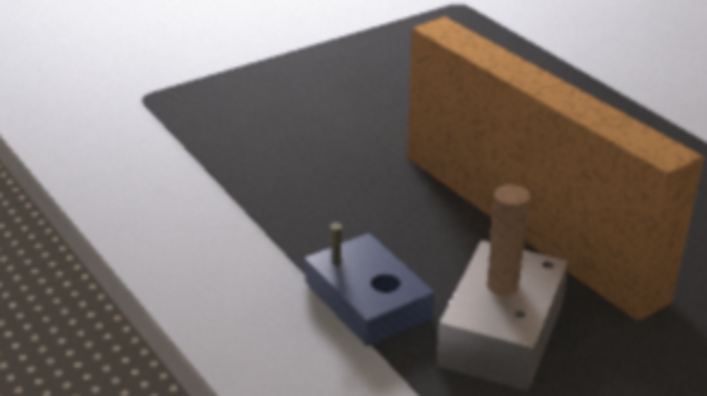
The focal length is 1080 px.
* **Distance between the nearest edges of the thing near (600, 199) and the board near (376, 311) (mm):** 89
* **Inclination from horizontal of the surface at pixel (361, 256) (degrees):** 0
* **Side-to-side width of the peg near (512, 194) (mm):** 18
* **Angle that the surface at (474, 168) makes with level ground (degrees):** 90
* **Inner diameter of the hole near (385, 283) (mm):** 18
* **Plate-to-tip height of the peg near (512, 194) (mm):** 61
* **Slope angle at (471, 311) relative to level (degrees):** 0
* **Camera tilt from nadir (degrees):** 55
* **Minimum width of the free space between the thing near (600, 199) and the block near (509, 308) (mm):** 23
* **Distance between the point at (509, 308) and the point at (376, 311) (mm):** 73
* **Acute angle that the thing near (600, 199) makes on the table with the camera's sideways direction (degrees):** 55
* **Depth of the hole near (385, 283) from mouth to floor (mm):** 12
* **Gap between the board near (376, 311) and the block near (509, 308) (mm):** 14
